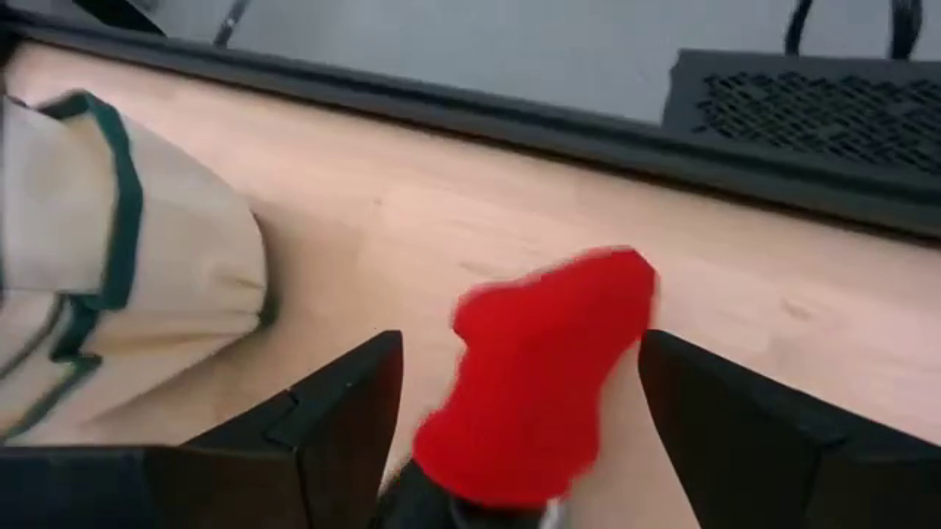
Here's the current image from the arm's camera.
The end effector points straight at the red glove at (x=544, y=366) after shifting 1 cm right and 3 cm down.
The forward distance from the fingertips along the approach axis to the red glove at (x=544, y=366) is 4 cm.
